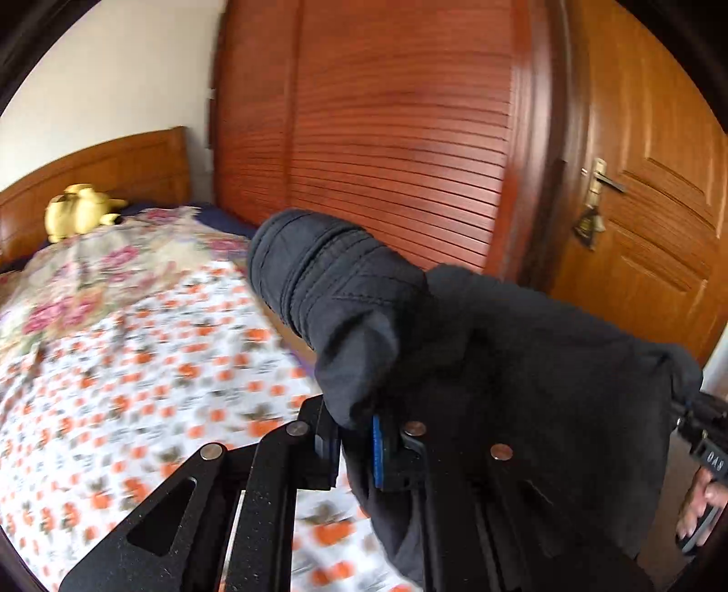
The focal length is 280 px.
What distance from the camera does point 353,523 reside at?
0.724 ft

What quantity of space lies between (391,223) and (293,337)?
32.6cm

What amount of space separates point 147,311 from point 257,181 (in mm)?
640

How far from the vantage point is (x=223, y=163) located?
1074 millimetres

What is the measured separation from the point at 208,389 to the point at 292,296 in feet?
1.06

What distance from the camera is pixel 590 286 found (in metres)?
0.76

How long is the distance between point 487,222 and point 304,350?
1.264 ft

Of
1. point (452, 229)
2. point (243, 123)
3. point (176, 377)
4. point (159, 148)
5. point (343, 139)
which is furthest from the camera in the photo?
point (159, 148)

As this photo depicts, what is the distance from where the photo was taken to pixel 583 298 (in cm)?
79.3

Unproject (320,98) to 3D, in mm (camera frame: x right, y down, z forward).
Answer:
(-101, -540, 576)

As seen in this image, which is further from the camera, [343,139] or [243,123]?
[243,123]

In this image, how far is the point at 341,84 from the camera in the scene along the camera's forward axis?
0.52m

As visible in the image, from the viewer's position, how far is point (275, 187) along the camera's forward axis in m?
0.84

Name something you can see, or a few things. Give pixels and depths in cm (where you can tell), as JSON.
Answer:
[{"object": "wooden door", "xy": [646, 182]}, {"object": "pink floral quilt", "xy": [91, 273]}, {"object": "bed", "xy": [137, 364], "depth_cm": 36.1}, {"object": "large black padded jacket", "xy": [501, 346]}, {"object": "slatted red-brown wardrobe", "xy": [387, 137], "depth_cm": 50.8}, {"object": "yellow soft toy", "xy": [78, 212]}]

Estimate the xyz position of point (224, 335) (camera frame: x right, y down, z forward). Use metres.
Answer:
(-0.225, 0.049, 0.431)

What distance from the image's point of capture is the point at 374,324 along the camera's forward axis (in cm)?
9.1

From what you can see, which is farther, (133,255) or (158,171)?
(158,171)

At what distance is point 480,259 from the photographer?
0.49 meters
